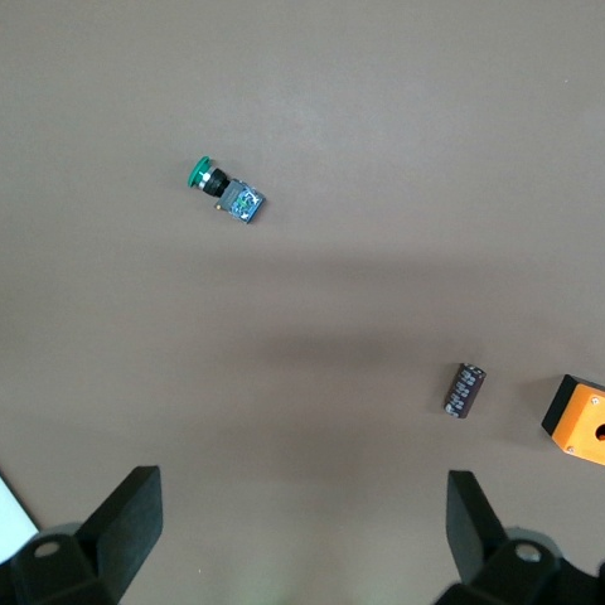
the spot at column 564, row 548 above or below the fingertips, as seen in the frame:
below
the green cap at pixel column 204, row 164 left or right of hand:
left
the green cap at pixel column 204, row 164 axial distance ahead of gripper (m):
0.37
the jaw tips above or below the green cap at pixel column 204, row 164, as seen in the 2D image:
below
